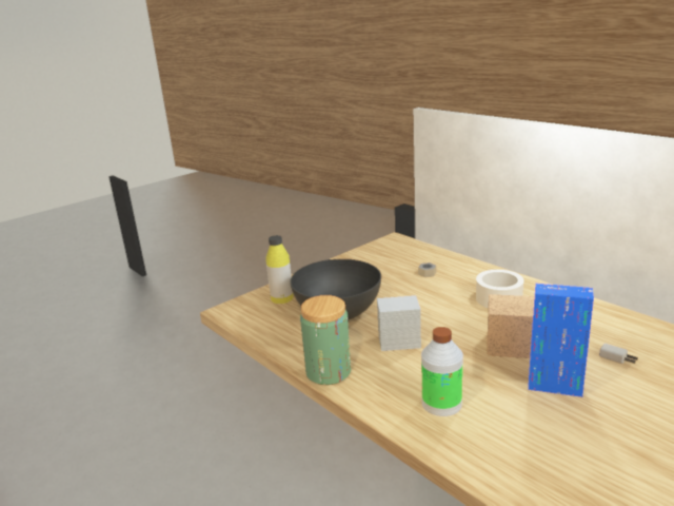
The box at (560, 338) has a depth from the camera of 97.0 cm.
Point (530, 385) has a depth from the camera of 102.2 cm.
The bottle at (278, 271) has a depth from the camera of 134.1 cm.
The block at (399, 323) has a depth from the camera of 114.3 cm.
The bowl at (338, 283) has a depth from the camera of 137.9 cm.
